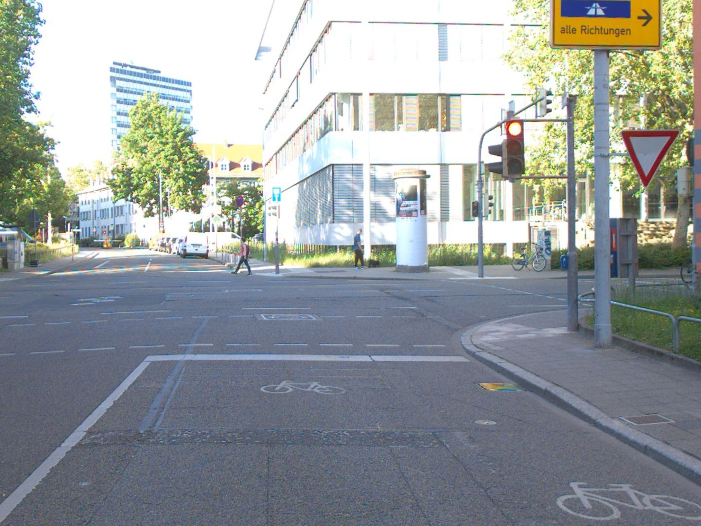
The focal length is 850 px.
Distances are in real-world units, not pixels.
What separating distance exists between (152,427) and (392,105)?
153 feet

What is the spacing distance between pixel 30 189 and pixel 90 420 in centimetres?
4743

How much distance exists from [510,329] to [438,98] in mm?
35363

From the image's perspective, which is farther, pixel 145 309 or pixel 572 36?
pixel 145 309

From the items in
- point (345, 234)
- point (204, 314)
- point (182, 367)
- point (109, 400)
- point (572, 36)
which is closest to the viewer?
point (109, 400)

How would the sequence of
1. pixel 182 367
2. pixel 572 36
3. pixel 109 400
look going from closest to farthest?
pixel 109 400
pixel 182 367
pixel 572 36

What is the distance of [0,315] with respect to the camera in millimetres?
17872

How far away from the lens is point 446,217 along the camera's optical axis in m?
48.2

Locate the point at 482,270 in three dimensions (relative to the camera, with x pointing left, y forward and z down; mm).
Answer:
(-5182, 33979, 264)

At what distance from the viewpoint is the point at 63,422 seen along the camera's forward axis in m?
7.33

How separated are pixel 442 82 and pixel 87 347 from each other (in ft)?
125

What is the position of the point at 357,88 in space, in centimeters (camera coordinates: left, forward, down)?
(-36, 4698, -916)

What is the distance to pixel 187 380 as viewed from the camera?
9.41 metres

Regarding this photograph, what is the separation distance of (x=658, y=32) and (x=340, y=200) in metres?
36.1

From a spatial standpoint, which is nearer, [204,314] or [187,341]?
[187,341]

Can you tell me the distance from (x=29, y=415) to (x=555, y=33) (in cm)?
761

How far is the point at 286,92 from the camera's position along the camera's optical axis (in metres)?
69.3

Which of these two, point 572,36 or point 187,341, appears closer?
point 572,36

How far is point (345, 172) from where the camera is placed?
4714cm

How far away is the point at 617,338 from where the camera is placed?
11775 mm

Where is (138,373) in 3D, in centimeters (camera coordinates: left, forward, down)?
(246, 989, 122)

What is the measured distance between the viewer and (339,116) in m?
51.4

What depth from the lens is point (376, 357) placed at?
37.8 ft
